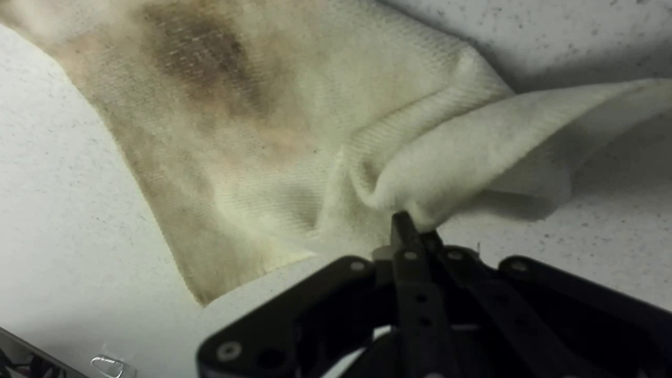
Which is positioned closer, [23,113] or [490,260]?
[490,260]

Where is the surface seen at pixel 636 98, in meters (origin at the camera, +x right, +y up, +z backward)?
(0.099, 0.030, -0.128)

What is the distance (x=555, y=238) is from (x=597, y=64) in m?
0.092

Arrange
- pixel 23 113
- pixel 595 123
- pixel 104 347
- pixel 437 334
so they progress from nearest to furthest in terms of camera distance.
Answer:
pixel 437 334
pixel 595 123
pixel 23 113
pixel 104 347

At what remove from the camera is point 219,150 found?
0.205 metres

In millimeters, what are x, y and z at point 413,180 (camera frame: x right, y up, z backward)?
(31, 4, -160)

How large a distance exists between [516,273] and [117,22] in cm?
19.0

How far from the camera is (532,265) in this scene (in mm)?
119

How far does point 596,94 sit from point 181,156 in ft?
0.639

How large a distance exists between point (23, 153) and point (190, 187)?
0.141 metres

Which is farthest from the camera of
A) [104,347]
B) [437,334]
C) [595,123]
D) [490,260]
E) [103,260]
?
[104,347]

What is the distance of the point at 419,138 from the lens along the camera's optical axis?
156 mm

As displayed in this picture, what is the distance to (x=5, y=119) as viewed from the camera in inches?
9.90

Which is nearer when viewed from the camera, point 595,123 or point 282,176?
point 595,123

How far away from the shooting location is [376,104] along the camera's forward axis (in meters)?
0.161

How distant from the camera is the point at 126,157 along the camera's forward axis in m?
0.224

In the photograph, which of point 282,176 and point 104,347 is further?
point 104,347

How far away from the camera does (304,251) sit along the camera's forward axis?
0.802 feet

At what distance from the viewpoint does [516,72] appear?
141mm

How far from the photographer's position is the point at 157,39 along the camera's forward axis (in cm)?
17.0

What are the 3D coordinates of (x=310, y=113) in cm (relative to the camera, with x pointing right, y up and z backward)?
(-1.2, 3.4, -17.4)

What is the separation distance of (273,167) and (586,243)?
16.1 centimetres

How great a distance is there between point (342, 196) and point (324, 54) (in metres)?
0.069
